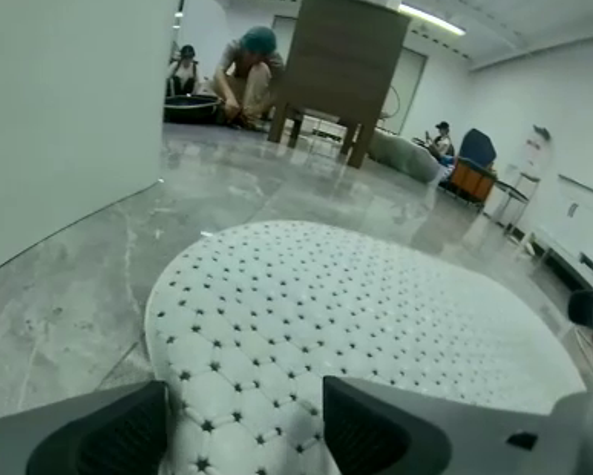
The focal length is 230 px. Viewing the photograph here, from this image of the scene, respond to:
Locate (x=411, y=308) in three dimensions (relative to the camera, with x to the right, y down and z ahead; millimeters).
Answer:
(116, 67, 220)

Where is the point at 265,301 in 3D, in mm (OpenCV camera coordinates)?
(-21, 46, 162)

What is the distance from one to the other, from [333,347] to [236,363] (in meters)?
0.067

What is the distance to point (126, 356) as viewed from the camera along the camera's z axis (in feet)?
0.296

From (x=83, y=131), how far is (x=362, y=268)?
1.036 feet

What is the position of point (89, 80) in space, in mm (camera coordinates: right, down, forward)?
(-176, -156, 143)

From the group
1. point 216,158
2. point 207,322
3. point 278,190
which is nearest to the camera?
point 207,322

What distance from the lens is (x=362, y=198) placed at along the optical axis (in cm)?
58.9

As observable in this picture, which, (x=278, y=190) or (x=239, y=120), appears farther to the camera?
(x=239, y=120)

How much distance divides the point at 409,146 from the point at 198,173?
2.486 meters

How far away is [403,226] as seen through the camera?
1.646ft

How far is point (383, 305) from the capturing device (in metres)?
0.208

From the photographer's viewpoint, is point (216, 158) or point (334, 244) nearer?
point (334, 244)

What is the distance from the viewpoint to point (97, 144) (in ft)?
0.580

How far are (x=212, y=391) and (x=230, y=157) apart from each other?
0.588 m

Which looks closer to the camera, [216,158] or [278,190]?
[278,190]

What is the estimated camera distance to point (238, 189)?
37.1 cm

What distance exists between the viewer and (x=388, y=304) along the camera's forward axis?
0.212 m

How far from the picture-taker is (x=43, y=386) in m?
0.055

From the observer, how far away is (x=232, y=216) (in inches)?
10.84

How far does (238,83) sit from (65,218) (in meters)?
1.836

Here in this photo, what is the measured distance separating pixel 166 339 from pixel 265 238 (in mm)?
155

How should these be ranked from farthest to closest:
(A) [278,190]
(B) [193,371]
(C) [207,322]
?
(A) [278,190]
(C) [207,322]
(B) [193,371]
